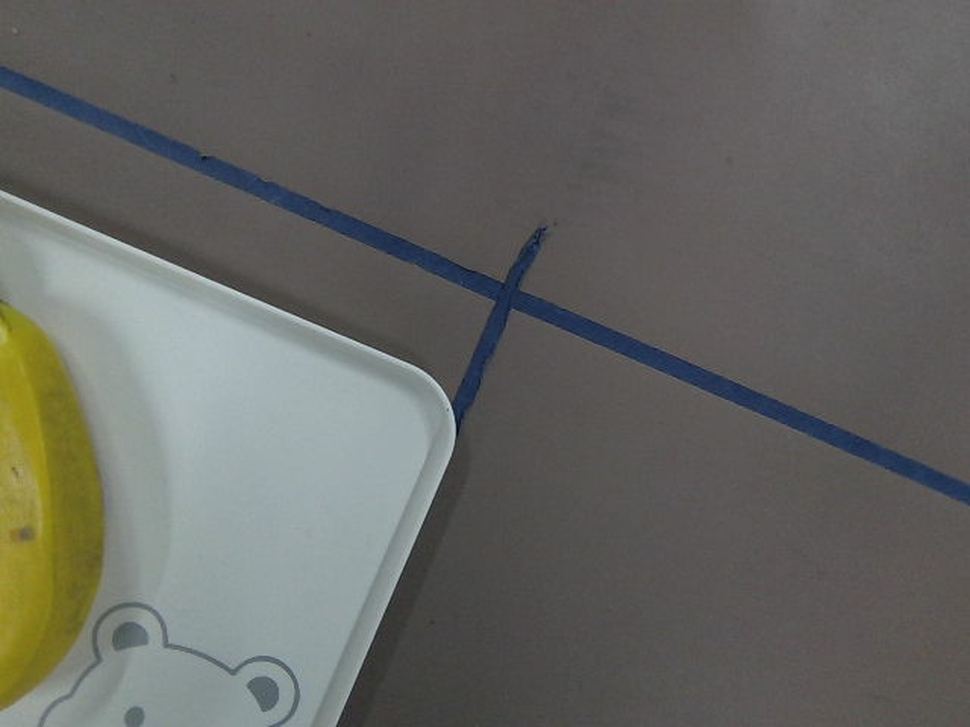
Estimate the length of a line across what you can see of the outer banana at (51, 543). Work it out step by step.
Actual size ~ 14.7 cm
Edge pixels: (51, 346), (51, 670)
Size in the image = 670 - 346 = 324 px
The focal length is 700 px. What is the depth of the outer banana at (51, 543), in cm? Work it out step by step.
Distance = focal length * actual size / size in the image = 700 * 14.7 / 324 = 31.8 cm
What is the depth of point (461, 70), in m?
0.358
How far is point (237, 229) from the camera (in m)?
0.348
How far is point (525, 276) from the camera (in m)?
0.356
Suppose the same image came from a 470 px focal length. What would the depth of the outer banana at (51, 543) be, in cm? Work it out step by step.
Distance = focal length * actual size / size in the image = 470 * 14.7 / 324 = 21.3 cm
